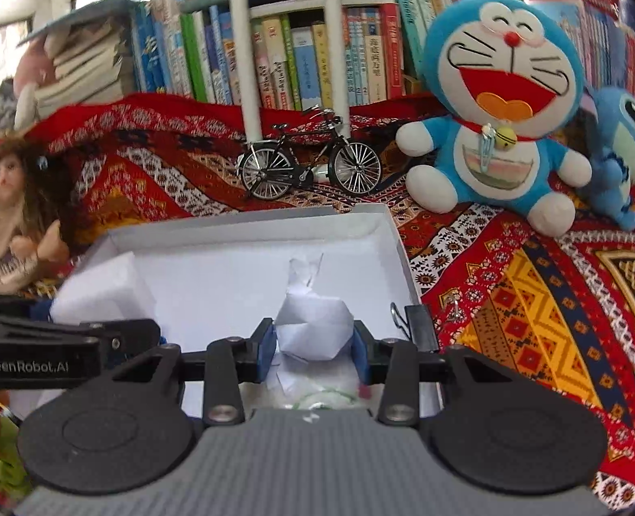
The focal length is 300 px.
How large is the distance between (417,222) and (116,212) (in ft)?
1.279

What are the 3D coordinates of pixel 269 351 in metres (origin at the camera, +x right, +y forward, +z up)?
(-0.018, 0.111, -0.036)

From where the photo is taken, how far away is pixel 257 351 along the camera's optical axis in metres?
0.097

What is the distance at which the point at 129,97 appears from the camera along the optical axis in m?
0.298

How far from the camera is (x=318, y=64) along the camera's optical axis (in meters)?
0.344

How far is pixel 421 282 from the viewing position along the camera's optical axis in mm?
227

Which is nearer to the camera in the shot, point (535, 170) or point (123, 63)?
point (535, 170)

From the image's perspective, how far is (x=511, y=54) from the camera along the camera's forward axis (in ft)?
0.568

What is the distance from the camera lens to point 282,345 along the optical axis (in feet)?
0.403

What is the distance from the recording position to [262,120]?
1.143 feet

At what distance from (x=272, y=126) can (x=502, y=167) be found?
10.18 inches

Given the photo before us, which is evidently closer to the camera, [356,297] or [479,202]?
[356,297]

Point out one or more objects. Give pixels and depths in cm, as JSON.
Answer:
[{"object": "folded paper", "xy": [311, 319], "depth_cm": 12.3}]

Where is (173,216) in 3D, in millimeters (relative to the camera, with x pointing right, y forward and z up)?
(-188, 362, 54)

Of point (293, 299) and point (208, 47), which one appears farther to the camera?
point (208, 47)

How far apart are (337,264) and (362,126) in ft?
0.641

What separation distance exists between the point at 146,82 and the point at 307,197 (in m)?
0.278

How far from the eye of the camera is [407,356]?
0.275 ft
